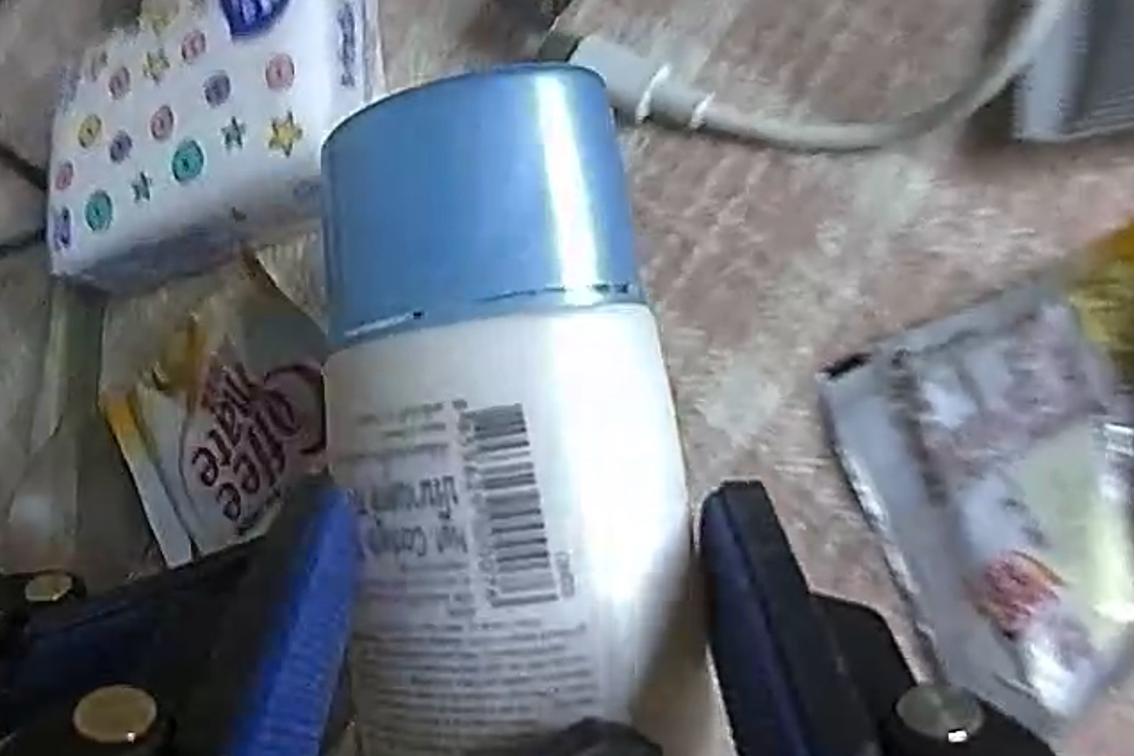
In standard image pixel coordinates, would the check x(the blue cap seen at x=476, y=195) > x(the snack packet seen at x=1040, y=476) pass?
no
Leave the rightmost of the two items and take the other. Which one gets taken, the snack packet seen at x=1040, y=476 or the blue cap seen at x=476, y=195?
the blue cap
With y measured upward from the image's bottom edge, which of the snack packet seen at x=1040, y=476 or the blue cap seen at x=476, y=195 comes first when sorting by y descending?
the blue cap
